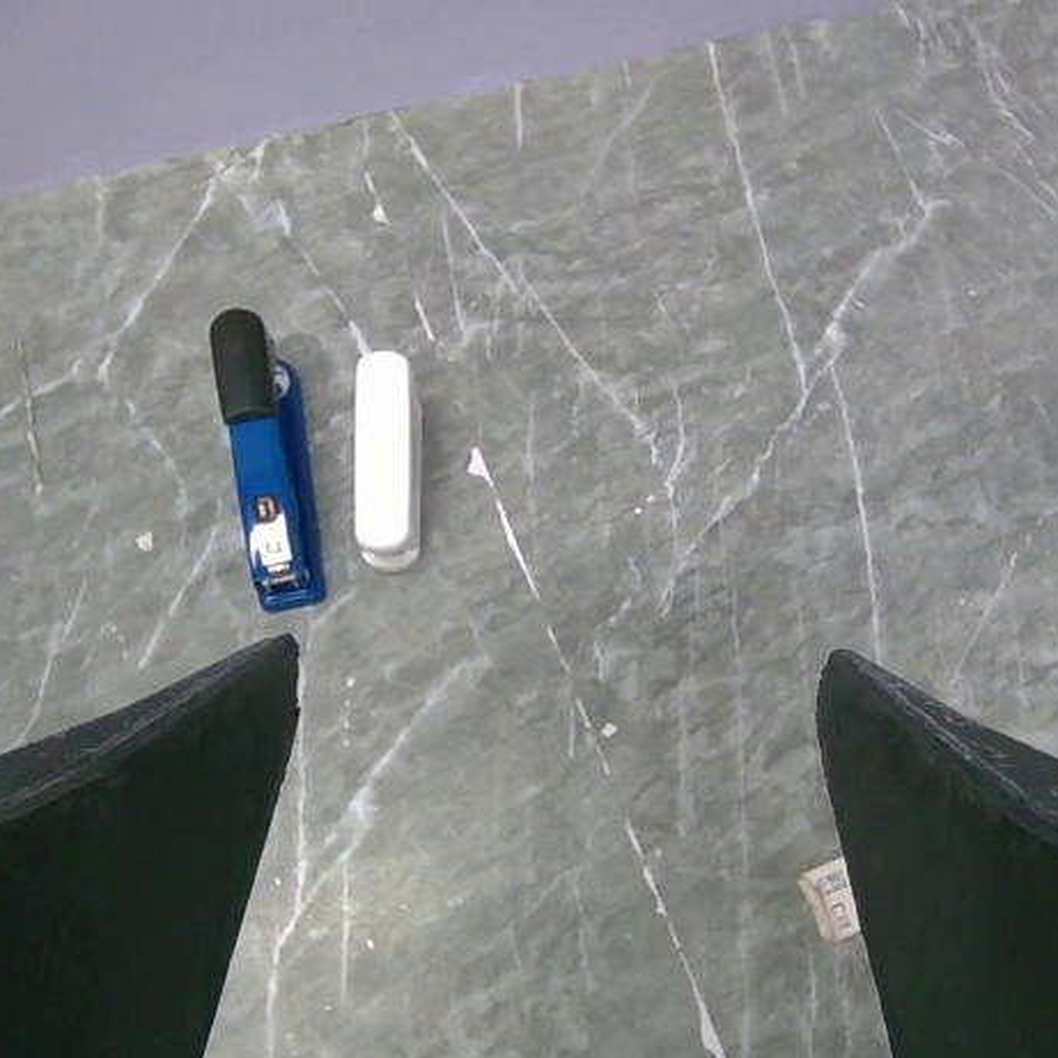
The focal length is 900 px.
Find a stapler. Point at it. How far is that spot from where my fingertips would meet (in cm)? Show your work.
Where the fingertips would meet: at (555, 663), depth: about 14.9 cm
Stapler: at (260, 391), depth: about 44.2 cm
Ahead = object depth - fingertip depth = 44.2 - 14.9 = 29.3 cm
Right of the fingertips: about -15.7 cm
Down from the fingertips: about -9.9 cm
Straight-line distance = sqrt(ahead^2 + right^2 + down^2) = sqrt(29.3^2 + (-15.7)^2 + (-9.9)^2) = 34.7 cm
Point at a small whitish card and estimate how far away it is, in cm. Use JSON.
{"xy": [827, 884], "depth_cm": 39.7}
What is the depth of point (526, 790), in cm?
42.1
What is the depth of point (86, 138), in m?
0.547
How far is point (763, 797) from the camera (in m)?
0.426
